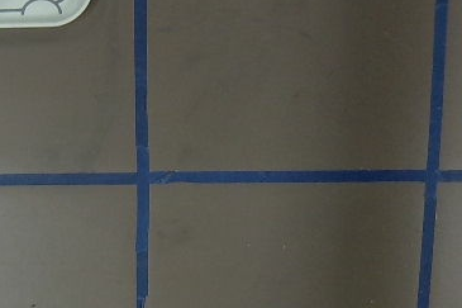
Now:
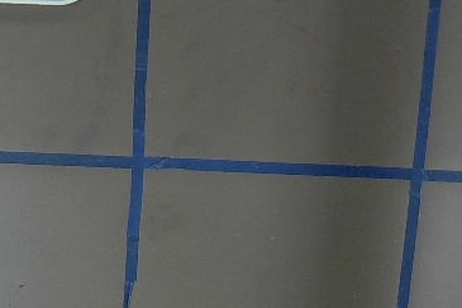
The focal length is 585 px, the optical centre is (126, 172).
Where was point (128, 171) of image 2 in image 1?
[133, 187]
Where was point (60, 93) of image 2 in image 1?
[60, 113]
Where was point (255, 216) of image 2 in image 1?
[264, 226]
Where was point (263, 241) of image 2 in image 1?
[274, 251]
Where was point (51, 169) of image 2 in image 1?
[56, 189]
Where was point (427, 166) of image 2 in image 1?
[441, 167]
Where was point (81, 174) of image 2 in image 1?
[86, 192]
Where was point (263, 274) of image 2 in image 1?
[276, 284]
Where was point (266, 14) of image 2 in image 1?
[265, 21]
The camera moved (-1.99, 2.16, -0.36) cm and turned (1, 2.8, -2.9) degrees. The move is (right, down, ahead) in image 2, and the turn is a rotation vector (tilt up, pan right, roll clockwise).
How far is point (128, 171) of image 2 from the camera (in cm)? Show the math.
In image 1: (133, 187)
Lens distortion: small
Without the rotation = (133, 187) rotated by (-1, -2.8, 2.9) degrees = (103, 197)
Parallax in y = 197 - 171 = 26 px
Pixels from centre = 197 - 172 = 25 px
Depth = (focal length * move down - pixels from centre * move ahead) / parallax = (585 * 2.16 - 25 * (-0.36)) / 26 = (1263.6 - (-9)) / 26 = 1272.6 / 26 = 48.9 cm
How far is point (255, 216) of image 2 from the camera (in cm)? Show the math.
In image 1: (264, 226)
Lens distortion: small
Without the rotation = (264, 226) rotated by (-1, -2.8, 2.9) degrees = (231, 242)
Parallax in y = 242 - 216 = 26 px
Pixels from centre = 242 - 172 = 70 px
Depth = (focal length * move down - pixels from centre * move ahead) / parallax = (585 * 2.16 - 70 * (-0.36)) / 26 = (1263.6 - (-25.2)) / 26 = 1288.8 / 26 = 49.6 cm
